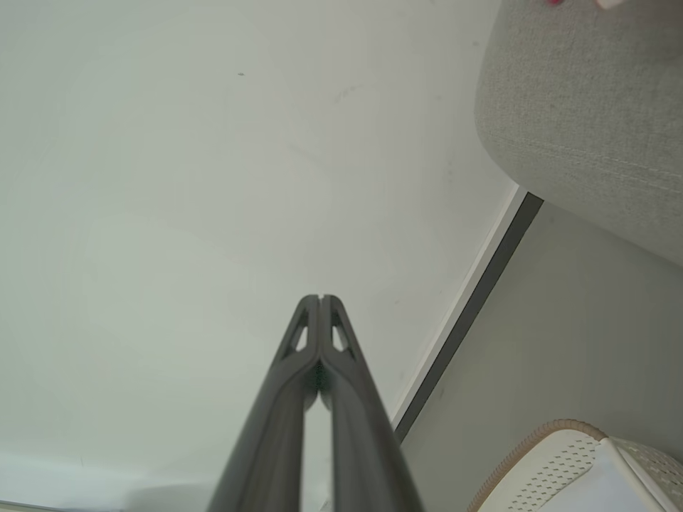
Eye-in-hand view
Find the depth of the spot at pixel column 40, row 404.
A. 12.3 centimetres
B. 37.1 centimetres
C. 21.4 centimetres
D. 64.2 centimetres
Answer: D
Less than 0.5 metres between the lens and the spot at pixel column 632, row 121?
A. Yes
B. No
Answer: A
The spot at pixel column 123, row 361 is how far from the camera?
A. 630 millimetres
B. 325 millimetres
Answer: A
